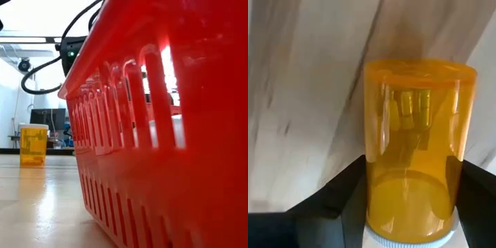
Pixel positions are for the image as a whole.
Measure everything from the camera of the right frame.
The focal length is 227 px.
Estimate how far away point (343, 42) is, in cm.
9.3
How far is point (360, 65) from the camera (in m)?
0.098
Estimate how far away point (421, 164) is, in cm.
7.9
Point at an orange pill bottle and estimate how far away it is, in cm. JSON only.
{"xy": [416, 153], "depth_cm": 7.8}
